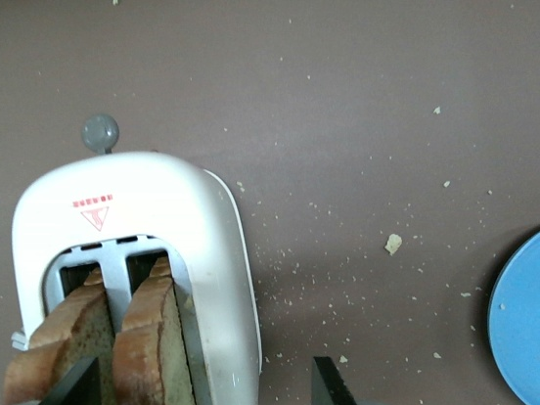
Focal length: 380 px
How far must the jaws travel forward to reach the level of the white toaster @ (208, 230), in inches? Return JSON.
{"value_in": 2.4}

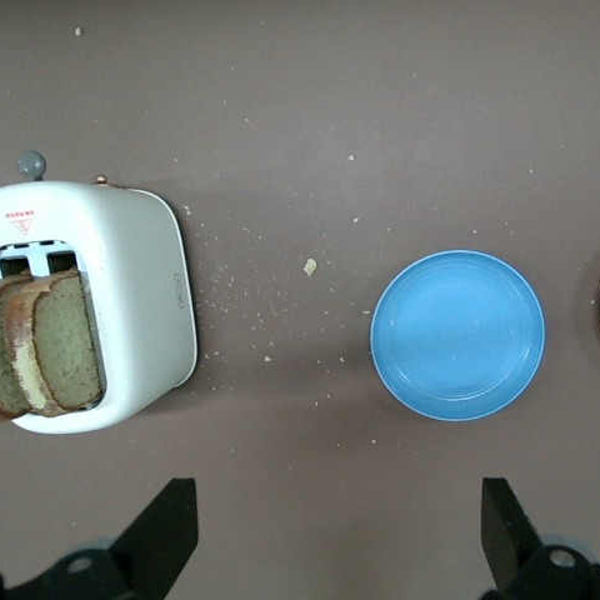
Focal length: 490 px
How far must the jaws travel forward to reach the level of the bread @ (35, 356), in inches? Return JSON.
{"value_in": 7.1}

